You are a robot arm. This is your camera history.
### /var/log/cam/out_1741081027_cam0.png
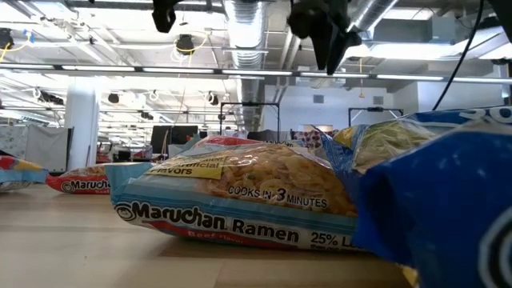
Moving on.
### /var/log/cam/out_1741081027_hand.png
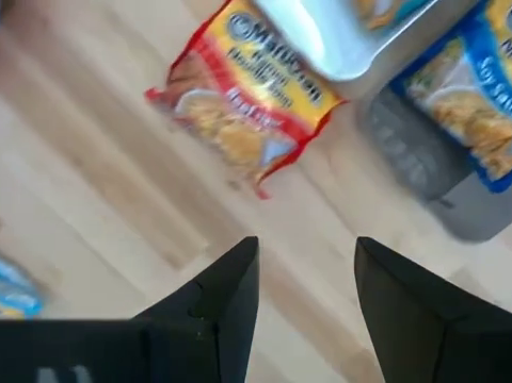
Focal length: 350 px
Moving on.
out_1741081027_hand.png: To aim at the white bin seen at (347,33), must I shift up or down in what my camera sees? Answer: To point straight at the white bin seen at (347,33), the robot's hand shifts in its camera picture up.
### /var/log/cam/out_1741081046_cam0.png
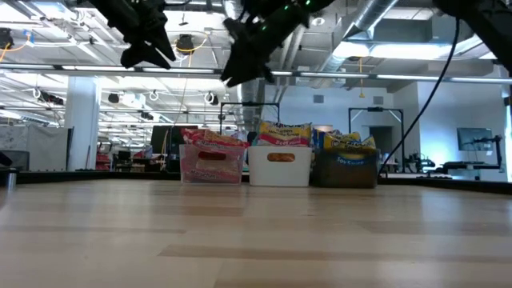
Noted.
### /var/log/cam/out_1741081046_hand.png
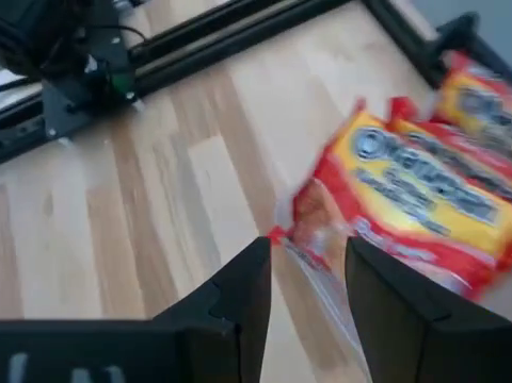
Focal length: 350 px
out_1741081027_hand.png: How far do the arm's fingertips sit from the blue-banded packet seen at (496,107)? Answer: The distance separating the blue-banded packet seen at (496,107) from the fingertips is 9.0 inches.
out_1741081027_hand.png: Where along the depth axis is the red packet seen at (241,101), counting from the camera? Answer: The camera sees the red packet seen at (241,101) at a depth of 10.9 inches.
